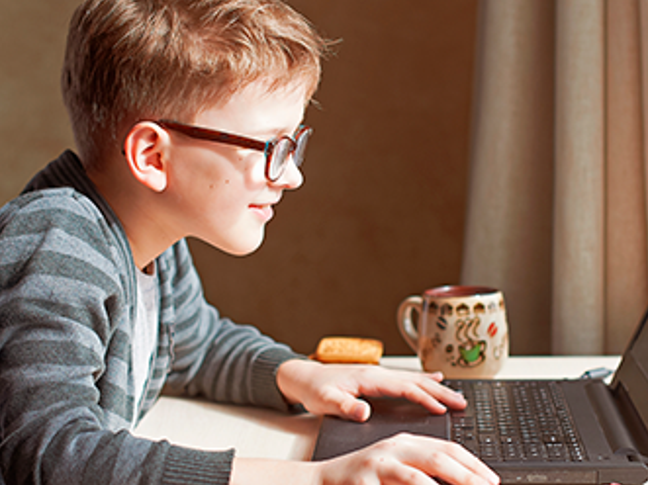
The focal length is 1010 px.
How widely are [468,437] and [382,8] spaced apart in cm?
124

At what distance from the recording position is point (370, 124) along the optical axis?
2039 millimetres

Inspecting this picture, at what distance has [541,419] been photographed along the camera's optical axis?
0.99m

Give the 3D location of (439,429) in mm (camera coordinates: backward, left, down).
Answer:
(-977, -113, 183)

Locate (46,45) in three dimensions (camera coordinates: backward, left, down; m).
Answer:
(-2.11, 0.57, -0.40)

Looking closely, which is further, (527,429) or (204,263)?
(204,263)

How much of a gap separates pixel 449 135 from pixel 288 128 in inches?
42.3

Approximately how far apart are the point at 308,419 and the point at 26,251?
0.37m

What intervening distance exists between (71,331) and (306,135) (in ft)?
1.06

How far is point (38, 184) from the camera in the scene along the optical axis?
104cm

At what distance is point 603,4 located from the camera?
1406mm

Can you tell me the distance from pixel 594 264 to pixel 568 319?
0.28ft

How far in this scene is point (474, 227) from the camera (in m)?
1.57

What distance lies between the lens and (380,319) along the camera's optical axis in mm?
2111

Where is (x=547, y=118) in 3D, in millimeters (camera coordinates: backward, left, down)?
(-1532, -342, -190)

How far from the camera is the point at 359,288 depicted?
6.92ft

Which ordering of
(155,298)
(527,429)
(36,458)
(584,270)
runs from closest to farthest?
(36,458) → (527,429) → (155,298) → (584,270)

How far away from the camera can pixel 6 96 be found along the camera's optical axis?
2.12m

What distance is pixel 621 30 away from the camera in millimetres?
1387

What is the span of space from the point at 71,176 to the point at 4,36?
3.97 feet

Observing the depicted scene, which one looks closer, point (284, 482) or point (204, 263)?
point (284, 482)

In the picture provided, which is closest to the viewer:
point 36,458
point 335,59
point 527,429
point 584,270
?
point 36,458

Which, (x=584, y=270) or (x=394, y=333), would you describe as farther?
(x=394, y=333)
